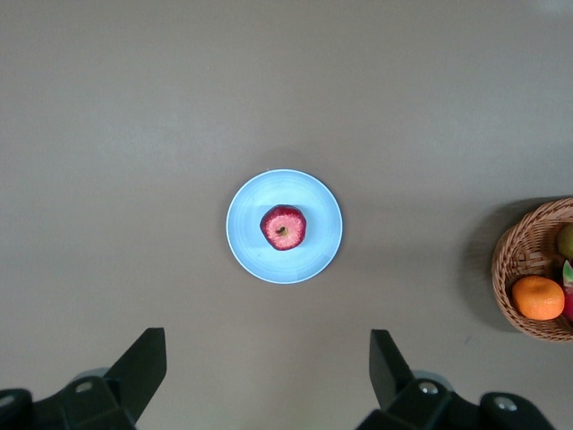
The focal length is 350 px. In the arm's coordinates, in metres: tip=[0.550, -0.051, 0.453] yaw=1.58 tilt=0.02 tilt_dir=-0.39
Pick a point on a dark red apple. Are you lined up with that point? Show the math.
Dark red apple: at (283, 227)
Spot straight below the gripper: (285, 232)
Gap right in the image ≈ -0.003 m
Gap up in the image ≈ 0.009 m
Image right, in the arm's axes = (cos(yaw), sin(yaw)) = (cos(1.58), sin(1.58)) = (-0.009, 1.000)
Image up, in the arm's axes = (-sin(yaw), cos(yaw)) = (-1.000, -0.009)
Move = gap right × image right + gap up × image up = -0.003 × (-0.009, 1.000) + 0.009 × (-1.000, -0.009) = (-0.009, -0.003) m
Goal = tip + move = (0.550, -0.051) + (-0.009, -0.003) = (0.541, -0.054) m
Length of the move = √((-0.009)² + (-0.003)²) = 0.009 m
Lined up (within 0.02 m)? 0.009 < 0.02, so yes
